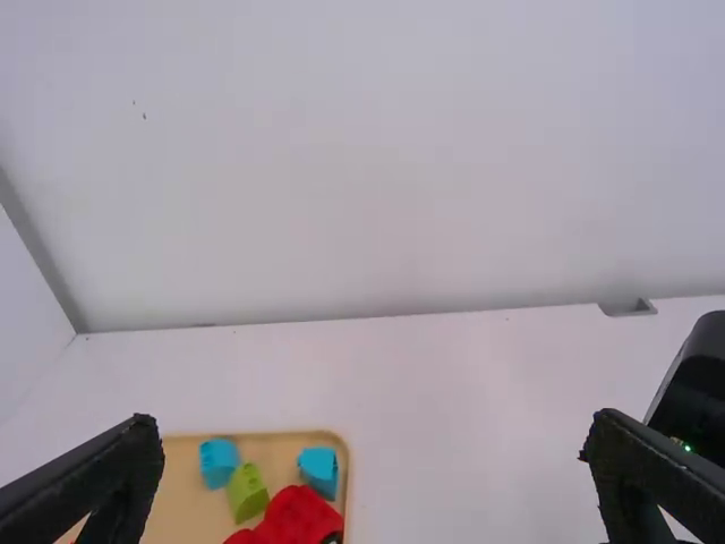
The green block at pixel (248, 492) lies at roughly 36.3 cm from the camera.
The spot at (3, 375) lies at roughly 49.7 cm from the camera.
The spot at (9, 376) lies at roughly 50.4 cm from the camera.
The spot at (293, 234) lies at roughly 56.3 cm from the camera.
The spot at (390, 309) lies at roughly 62.3 cm from the camera.
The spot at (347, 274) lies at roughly 59.3 cm from the camera.
